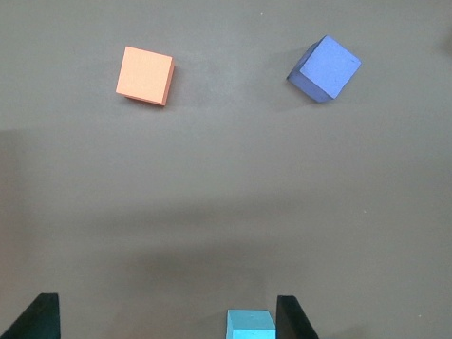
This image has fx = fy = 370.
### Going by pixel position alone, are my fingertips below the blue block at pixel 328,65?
yes

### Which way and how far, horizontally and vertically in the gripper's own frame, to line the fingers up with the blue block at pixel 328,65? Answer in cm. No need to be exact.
18 to the right and 16 up

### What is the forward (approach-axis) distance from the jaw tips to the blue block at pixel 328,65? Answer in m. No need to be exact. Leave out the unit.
0.31

